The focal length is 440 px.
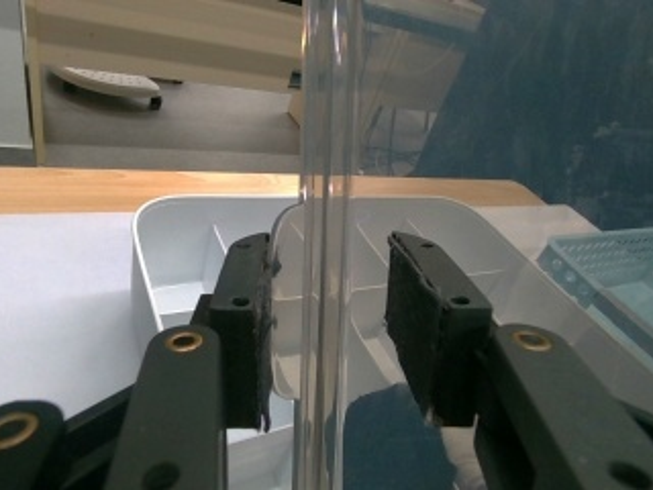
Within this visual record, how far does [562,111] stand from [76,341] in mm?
285

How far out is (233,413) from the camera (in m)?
0.076

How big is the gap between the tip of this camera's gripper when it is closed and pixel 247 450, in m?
0.133

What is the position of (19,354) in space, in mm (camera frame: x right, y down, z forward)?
(-181, 65, 244)

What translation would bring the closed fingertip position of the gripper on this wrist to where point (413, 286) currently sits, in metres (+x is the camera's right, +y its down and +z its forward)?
(0.017, 0.002, -0.023)

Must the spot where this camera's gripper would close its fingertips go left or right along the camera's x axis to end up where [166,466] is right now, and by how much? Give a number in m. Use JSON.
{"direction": "left", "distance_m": 0.017}

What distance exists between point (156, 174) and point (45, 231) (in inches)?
5.98

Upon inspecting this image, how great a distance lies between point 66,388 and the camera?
0.240 meters

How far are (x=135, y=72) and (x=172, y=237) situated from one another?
1.197 m

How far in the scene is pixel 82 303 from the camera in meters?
0.286

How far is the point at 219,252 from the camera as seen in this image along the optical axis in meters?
0.301

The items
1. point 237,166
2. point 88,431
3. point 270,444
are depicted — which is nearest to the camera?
point 88,431

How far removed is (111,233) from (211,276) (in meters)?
0.102

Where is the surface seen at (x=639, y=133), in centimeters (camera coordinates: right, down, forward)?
(12.4, -4.4, 18.7)

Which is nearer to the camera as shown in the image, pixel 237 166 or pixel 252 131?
pixel 237 166

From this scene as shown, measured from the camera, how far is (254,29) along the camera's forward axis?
1.345m

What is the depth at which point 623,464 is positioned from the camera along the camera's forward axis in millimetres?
49

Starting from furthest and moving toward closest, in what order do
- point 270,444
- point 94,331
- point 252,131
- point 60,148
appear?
point 252,131
point 60,148
point 94,331
point 270,444

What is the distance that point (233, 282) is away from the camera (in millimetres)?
83

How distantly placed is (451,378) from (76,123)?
5.721 ft

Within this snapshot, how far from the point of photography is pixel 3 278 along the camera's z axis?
0.277 metres

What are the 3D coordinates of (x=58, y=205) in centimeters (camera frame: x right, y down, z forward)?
(-23.5, -3.5, 36.5)

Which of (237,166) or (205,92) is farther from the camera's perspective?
(205,92)

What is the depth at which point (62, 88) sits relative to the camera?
164.1 centimetres

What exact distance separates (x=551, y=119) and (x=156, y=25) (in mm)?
1315

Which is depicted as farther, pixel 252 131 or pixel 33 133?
pixel 252 131

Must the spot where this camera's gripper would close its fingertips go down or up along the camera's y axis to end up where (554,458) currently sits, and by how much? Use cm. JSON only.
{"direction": "down", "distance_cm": 1.7}
